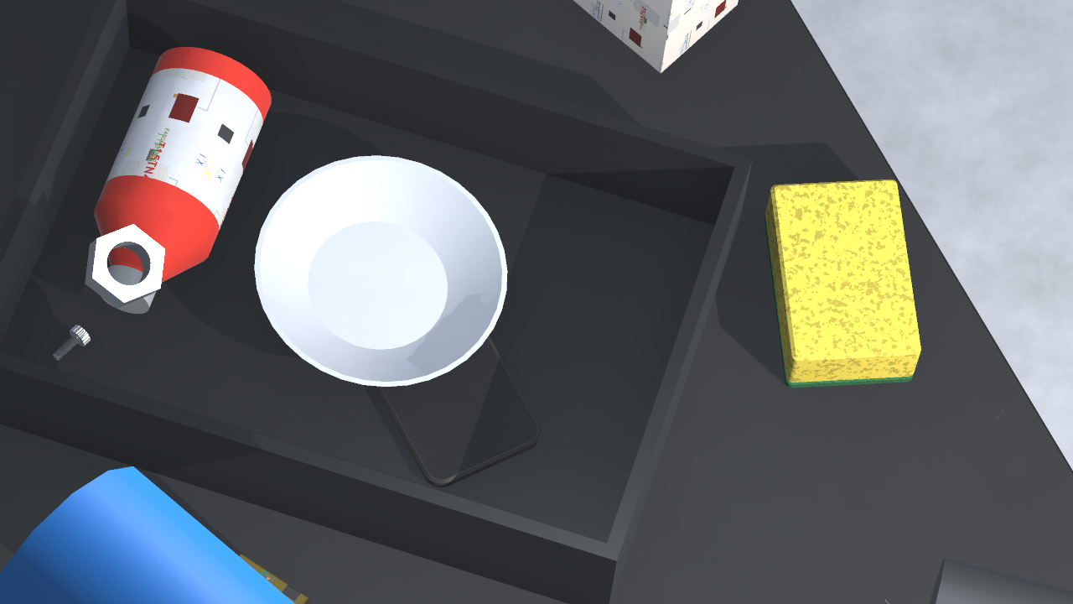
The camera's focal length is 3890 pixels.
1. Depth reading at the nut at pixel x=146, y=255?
About 2.14 meters from the camera.
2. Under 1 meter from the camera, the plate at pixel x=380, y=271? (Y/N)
N
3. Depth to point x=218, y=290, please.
It's 2.21 meters away.
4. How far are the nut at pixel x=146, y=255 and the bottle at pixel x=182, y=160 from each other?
Approximately 0.06 meters.
